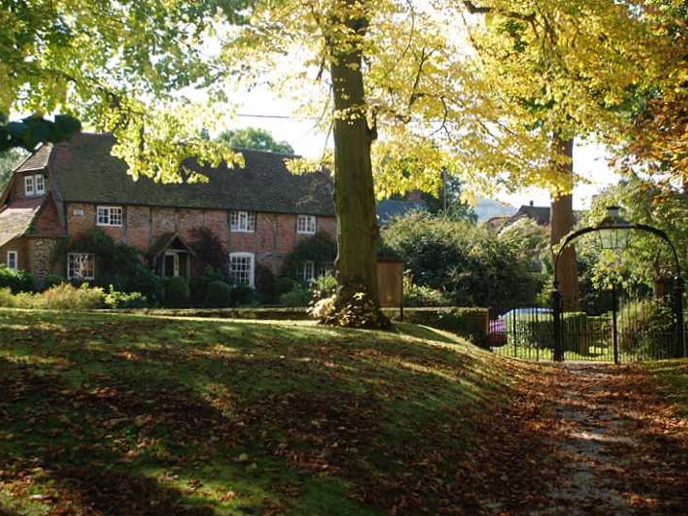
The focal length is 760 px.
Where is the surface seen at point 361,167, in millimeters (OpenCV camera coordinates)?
(381, -1938, 16408)

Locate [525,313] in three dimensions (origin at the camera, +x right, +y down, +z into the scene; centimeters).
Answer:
(610, 188, 2577)

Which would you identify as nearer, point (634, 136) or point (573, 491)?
point (573, 491)

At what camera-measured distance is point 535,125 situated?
24.6 metres

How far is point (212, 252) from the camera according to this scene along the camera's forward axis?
4229 cm

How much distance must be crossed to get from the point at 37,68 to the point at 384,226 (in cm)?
3509

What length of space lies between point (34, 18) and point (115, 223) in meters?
28.0

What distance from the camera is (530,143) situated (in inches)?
669

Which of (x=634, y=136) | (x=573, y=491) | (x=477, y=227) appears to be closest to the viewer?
(x=573, y=491)

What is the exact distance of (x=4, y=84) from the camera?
12.3 metres

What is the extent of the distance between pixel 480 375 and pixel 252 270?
32.1 m

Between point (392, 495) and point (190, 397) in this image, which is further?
point (190, 397)

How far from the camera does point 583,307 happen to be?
3432 centimetres

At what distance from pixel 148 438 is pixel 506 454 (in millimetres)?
3973

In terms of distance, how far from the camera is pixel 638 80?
15.7 metres

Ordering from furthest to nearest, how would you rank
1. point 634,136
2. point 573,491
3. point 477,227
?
point 477,227 > point 634,136 > point 573,491

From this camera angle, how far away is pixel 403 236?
37.4 metres

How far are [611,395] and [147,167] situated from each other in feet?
35.1

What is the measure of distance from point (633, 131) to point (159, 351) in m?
8.93

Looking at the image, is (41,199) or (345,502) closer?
(345,502)

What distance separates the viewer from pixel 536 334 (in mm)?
22115

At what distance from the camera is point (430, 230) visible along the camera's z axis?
37204 millimetres

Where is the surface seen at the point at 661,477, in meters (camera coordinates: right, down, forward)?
(3.07, 2.12, 7.41)
